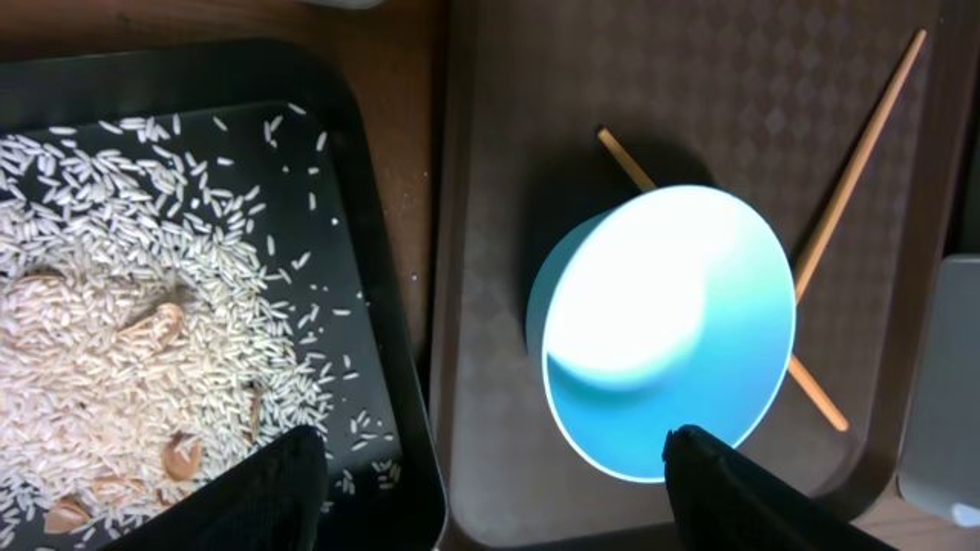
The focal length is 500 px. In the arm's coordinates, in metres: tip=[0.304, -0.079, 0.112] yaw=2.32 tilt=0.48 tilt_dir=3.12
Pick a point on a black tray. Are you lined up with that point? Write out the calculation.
Black tray: pixel (391, 352)
Where the gripper would land: (406, 341)
Offset right in the picture ≈ -0.002 m
Offset up in the picture ≈ -0.010 m
Picture right, in the arm's axes = (cos(yaw), sin(yaw)) = (cos(2.32), sin(2.32)) = (-0.681, 0.732)
Picture up, in the arm's axes = (-sin(yaw), cos(yaw)) = (-0.732, -0.681)
Move = offset right × picture right + offset up × picture up = -0.002 × (-0.681, 0.732) + (-0.010) × (-0.732, -0.681) = (0.009, 0.005) m
Target = tip + move = (0.304, -0.079) + (0.009, 0.005) = (0.313, -0.074) m
Distance to move = √(0.009² + 0.005²) = 0.010 m
Lined up (within 0.02 m)? 0.010 < 0.02, so yes
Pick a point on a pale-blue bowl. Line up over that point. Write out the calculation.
Pale-blue bowl: pixel (662, 329)
Where the gripper would land: (406, 341)
Offset right in the picture ≈ 0.126 m
Offset up in the picture ≈ -0.008 m (as if seen from straight overhead; perspective puts the point's pixel above the landing spot)
Picture right, in the arm's axes = (cos(yaw), sin(yaw)) = (cos(2.32), sin(2.32)) = (-0.681, 0.732)
Picture up, in the arm's axes = (-sin(yaw), cos(yaw)) = (-0.732, -0.681)
Move = offset right × picture right + offset up × picture up = 0.126 × (-0.681, 0.732) + (-0.008) × (-0.732, -0.681) = (-0.080, 0.098) m
Target = tip + move = (0.304, -0.079) + (-0.080, 0.098) = (0.224, 0.019) m
Distance to move = √((-0.080)² + 0.098²) = 0.127 m
Lined up to begin with (within 0.02 m)? 0.127 ≥ 0.02, so no
